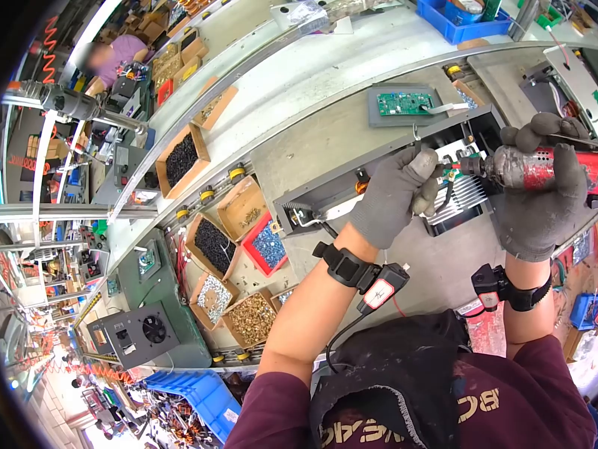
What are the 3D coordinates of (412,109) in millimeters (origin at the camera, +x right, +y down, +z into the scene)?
(255, -274, 441)

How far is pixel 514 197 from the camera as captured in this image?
13.7 centimetres

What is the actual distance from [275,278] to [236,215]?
24.5cm

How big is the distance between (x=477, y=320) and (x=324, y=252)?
50.0cm

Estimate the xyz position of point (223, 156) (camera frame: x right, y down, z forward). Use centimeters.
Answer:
(-24.7, -21.7, 69.2)

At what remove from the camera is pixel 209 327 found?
2.664 feet

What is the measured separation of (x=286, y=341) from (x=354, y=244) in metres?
0.147

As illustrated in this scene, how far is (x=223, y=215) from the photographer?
2.521ft

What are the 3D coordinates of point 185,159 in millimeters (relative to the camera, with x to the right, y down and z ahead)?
(-412, -230, 728)

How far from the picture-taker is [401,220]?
24.2cm

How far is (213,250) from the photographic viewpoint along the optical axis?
788 millimetres

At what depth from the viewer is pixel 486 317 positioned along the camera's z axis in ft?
1.373

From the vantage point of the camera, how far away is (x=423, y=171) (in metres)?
0.202

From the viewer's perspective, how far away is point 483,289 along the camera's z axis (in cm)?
19.1

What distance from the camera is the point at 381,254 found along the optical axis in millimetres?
504

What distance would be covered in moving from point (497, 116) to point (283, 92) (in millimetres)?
570

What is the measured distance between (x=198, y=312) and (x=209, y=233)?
0.325m

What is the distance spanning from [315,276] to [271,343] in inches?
4.43
